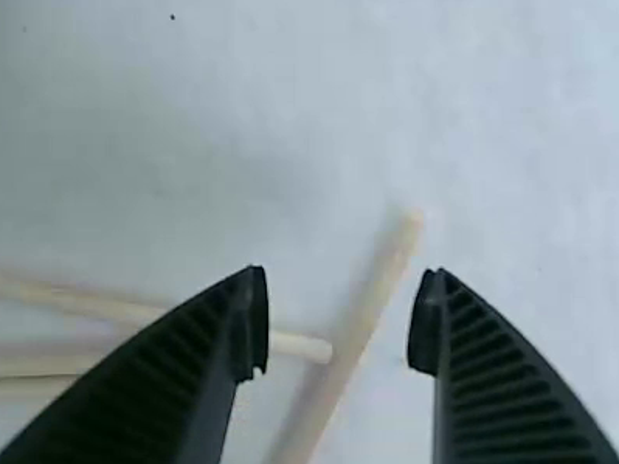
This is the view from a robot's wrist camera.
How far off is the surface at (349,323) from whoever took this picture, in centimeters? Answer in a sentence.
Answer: Relative to the camera, the surface at (349,323) sits at a depth of 17.0cm.
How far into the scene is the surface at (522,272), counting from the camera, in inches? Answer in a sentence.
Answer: In this image, the depth of the surface at (522,272) is roughly 6.4in.
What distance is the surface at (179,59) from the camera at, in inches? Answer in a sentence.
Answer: The surface at (179,59) sits 5.9in from the camera.
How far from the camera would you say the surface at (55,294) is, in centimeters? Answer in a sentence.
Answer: The camera sees the surface at (55,294) at a depth of 17.0cm.
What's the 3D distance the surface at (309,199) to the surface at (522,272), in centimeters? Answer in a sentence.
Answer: A straight line from the surface at (309,199) to the surface at (522,272) would be 5.1cm long.
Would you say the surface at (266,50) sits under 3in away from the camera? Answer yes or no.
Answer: no
